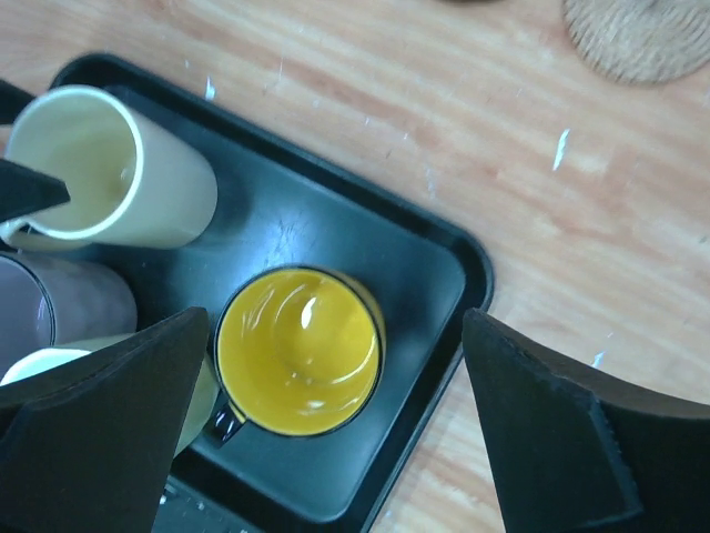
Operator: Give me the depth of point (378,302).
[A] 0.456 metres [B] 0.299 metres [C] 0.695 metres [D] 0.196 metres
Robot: [B]
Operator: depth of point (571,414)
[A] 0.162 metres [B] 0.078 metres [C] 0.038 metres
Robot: [B]
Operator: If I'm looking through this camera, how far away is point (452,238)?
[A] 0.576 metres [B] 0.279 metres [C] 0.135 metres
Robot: [B]
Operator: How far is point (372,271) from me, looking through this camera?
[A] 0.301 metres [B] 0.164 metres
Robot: [A]
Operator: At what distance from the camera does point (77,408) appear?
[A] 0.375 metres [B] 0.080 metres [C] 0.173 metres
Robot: [B]
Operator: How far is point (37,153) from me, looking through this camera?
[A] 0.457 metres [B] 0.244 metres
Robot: [B]
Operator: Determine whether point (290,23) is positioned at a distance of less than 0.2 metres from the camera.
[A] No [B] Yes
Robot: [A]
